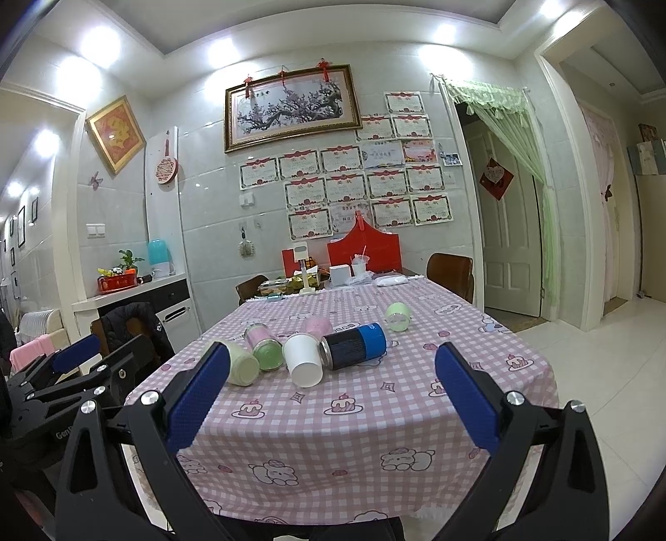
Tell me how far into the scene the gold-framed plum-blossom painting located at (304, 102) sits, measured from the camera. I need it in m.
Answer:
Estimated at 1.517 metres.
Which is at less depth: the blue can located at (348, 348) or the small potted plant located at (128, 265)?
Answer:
That's the blue can.
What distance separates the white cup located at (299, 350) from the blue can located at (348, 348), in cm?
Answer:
About 8.5 centimetres, straight-line.
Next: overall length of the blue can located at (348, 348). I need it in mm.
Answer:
119 millimetres, roughly.
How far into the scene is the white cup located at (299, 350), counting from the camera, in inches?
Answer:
Roughly 16.7 inches.
